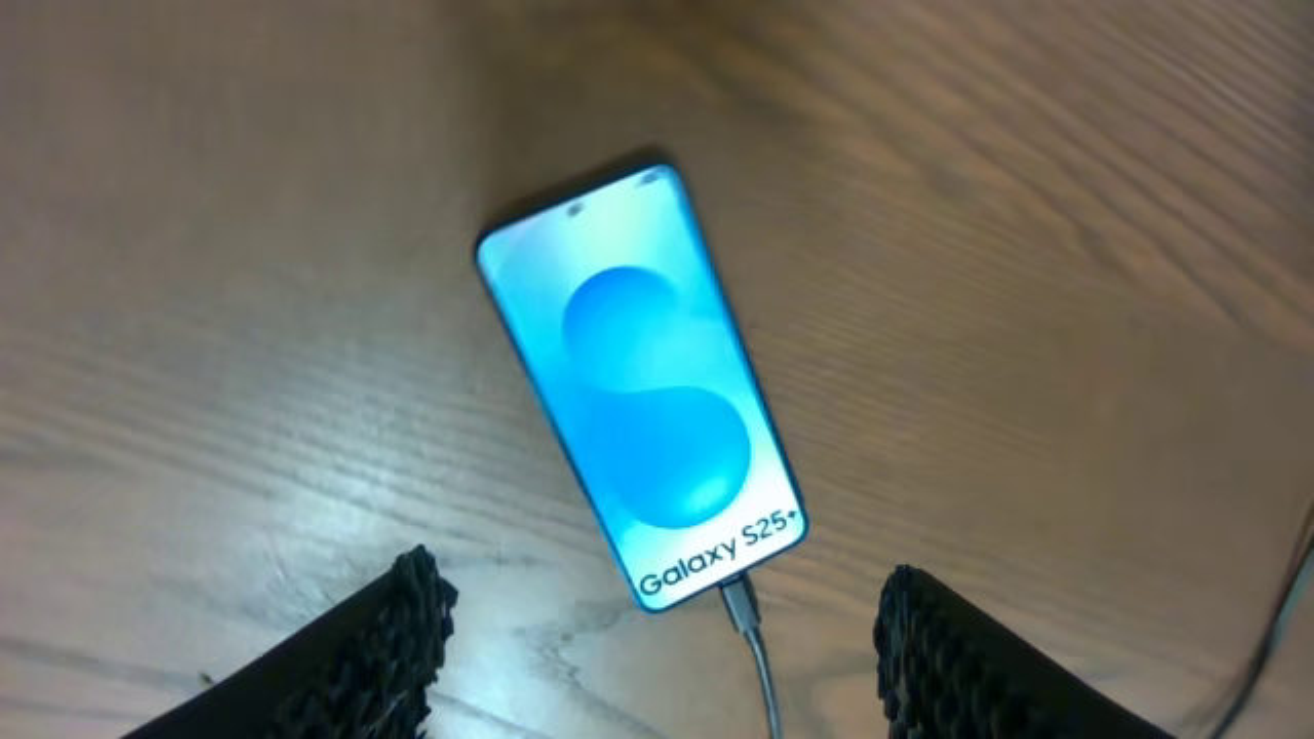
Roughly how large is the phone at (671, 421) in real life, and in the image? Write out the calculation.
True size ≈ 15.9 cm
Opposite edges: (563, 187), (741, 570)
Size in pixels = √((741 − 563)² + (570 − 187)²) = 422 px
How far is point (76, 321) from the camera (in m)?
0.201
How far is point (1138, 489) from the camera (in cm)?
31.7
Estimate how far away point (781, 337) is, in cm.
25.8
